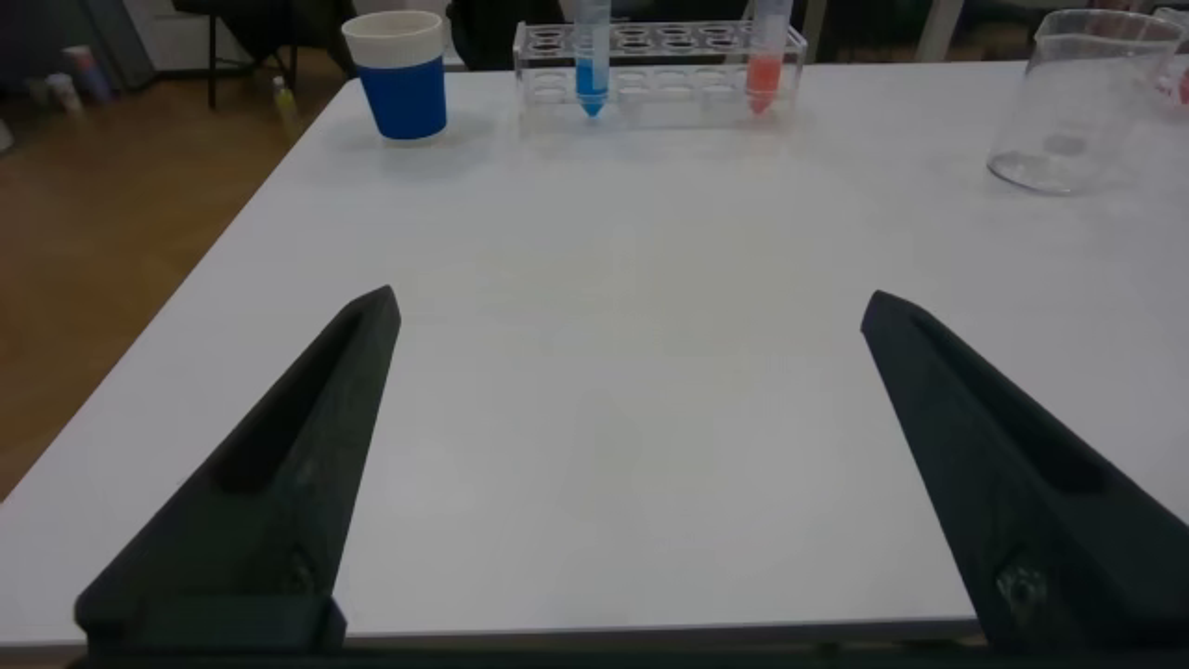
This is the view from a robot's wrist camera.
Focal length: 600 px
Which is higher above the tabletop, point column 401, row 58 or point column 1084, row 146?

It's point column 401, row 58.

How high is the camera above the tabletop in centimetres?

It's 22.3 cm up.

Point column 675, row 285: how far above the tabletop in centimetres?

It's 0.0 cm up.

